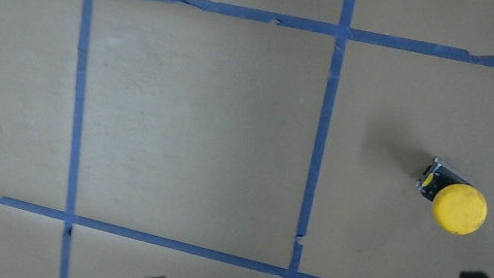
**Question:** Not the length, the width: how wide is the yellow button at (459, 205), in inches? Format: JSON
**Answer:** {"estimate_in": 1.4}

